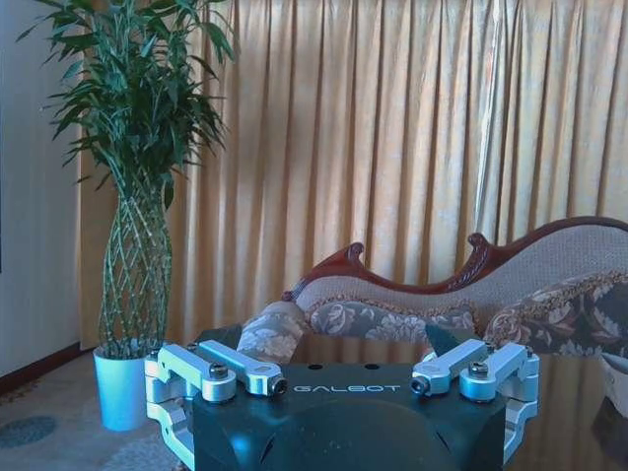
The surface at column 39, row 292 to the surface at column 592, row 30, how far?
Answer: 353 centimetres
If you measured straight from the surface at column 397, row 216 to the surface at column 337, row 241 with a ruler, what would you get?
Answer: 39 centimetres
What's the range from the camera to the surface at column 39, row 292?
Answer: 224 centimetres
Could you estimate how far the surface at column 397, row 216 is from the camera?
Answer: 234 centimetres
